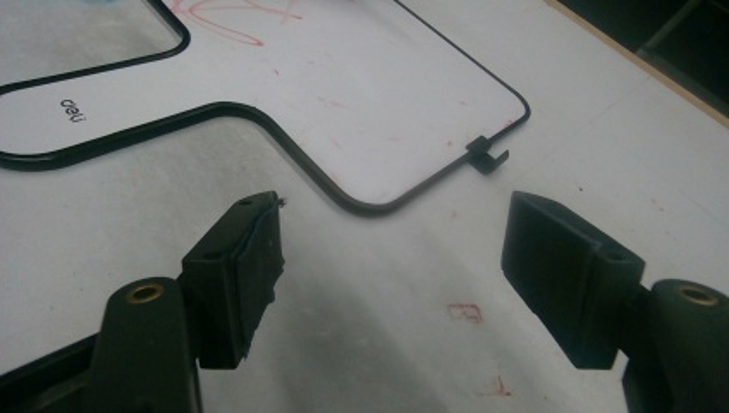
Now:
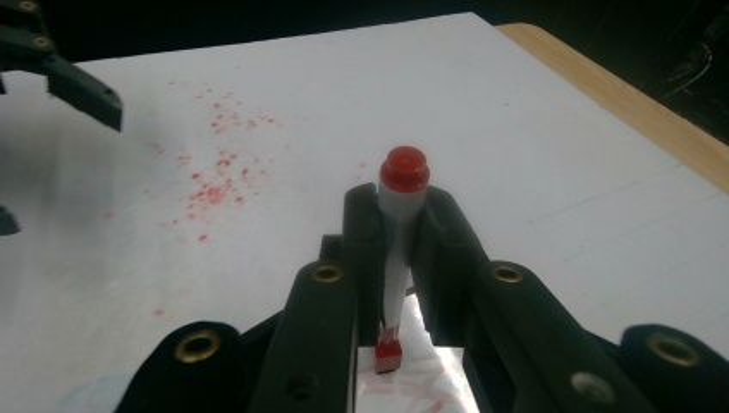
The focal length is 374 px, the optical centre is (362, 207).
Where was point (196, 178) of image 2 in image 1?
out of view
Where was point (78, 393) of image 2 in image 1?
out of view
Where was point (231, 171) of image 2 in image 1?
out of view
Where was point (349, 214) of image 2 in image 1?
on the gripper
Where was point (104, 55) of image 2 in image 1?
out of view
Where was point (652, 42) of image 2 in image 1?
out of view
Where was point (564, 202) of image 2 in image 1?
out of view
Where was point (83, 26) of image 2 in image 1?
out of view
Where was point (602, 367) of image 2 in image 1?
on the gripper
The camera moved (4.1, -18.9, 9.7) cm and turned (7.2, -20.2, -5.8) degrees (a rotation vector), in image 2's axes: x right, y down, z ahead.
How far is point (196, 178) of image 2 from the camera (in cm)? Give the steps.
Same point in image 1: out of view, so can't triangulate
Estimated depth ≈ 23.6 cm
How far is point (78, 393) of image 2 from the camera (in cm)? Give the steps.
Same point in image 1: out of view, so can't triangulate
Estimated depth ≈ 15.3 cm
